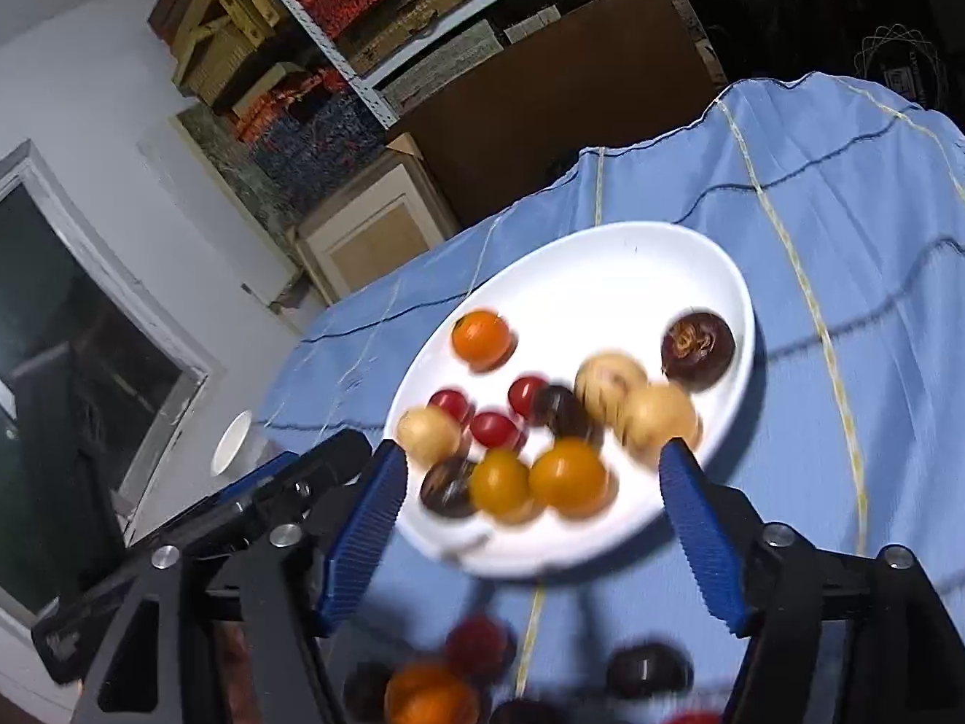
Question: Grasp planning: width of the fruit at column 481, row 335? [centimetres]
Answer: 4.5cm.

Question: Camera distance of the white dish at column 606, row 286? [centimetres]
Answer: 32.5cm.

Question: Tell me the distance from the viewpoint to the fruit at column 481, row 335. [centimetres]
Answer: 32.3cm.

Question: Please tell me the depth of the cloth at column 918, row 388 as seen from the camera. [centimetres]
Answer: 13.6cm.

